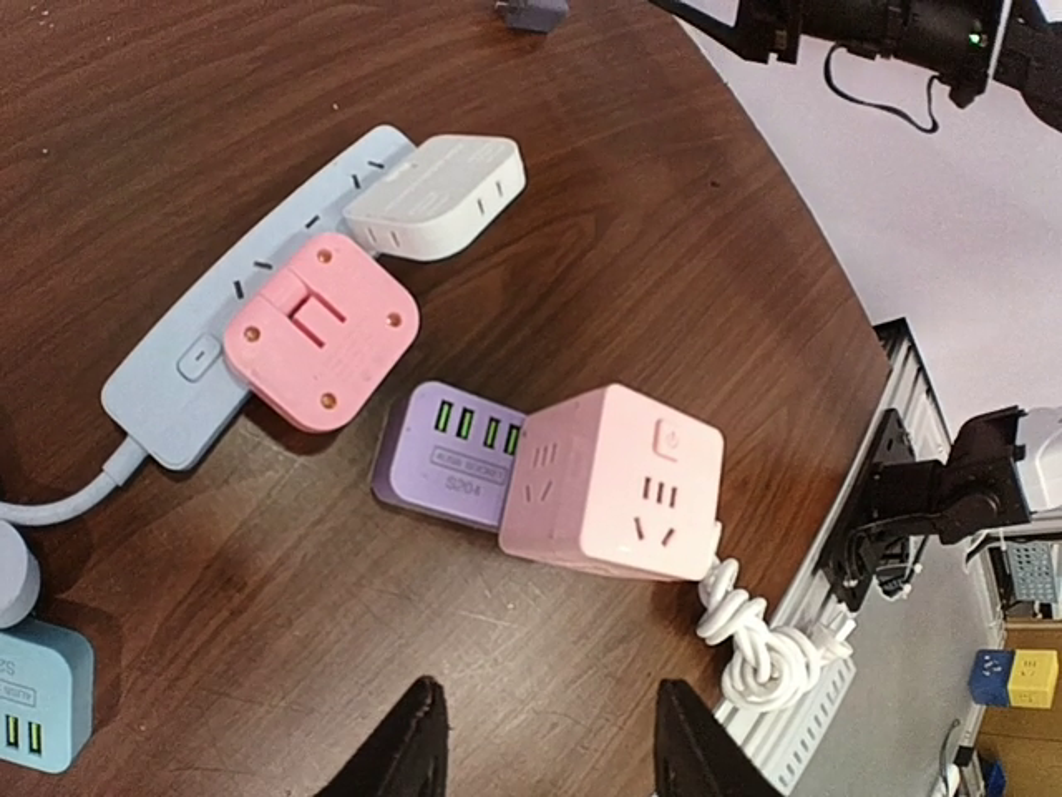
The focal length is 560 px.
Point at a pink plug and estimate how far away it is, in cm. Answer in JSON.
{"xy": [618, 474], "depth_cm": 18.1}
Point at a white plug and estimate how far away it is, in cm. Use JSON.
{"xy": [443, 195], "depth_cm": 18.9}
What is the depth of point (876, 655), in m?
0.407
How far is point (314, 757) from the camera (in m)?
0.192
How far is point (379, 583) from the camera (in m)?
0.222
